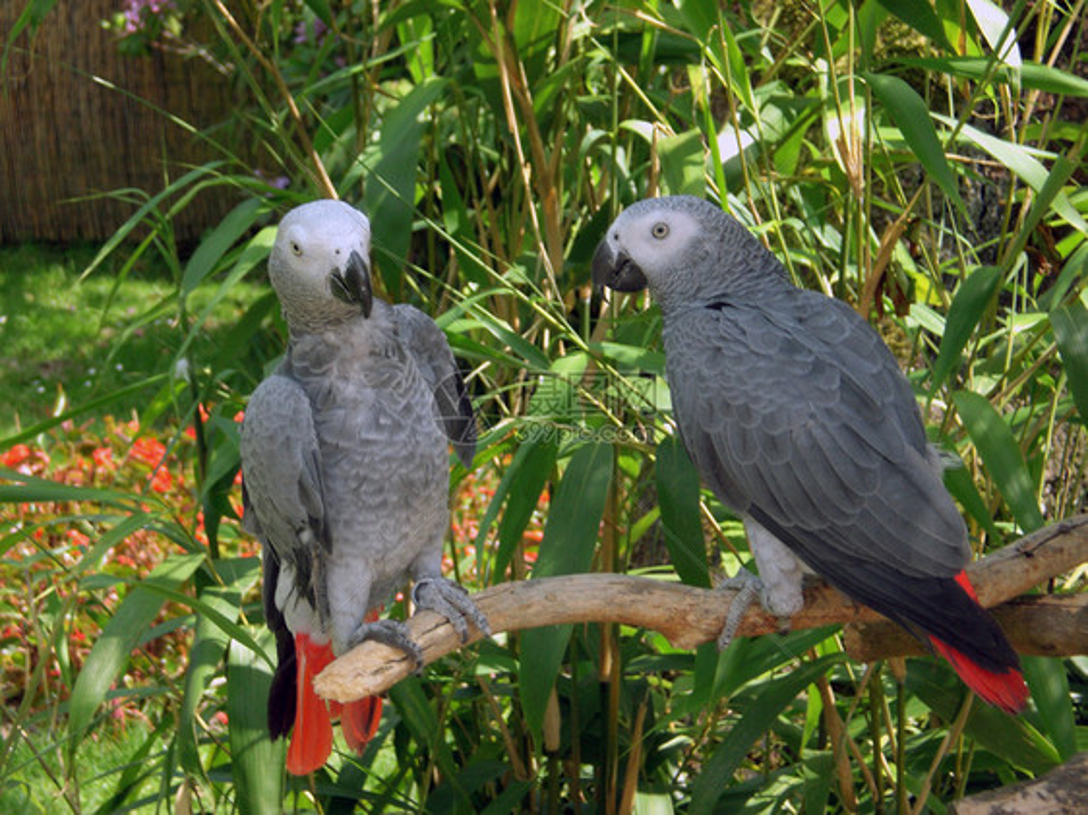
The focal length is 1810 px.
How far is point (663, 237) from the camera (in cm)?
101.4
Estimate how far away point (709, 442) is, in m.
0.998
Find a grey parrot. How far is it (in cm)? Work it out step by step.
Pixel: (347, 473)
Endpoints: (312, 771), (355, 210)
Apparent size = √((355 - 312)² + (771 - 210)²) = 563 px
True size ≈ 30.8 cm
Distance from the camera = focal length × true size / apparent size = 1810 × 30.8 / 563 = 99.0 cm
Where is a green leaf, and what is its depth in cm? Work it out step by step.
Pixel: (562, 560)
Endpoints: (527, 723), (593, 444)
Apparent size = √((593 - 527)² + (723 - 444)²) = 287 px
True size ≈ 16.2 cm
Distance from the camera = focal length × true size / apparent size = 1810 × 16.2 / 287 = 102.2 cm
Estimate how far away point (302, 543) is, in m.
0.987
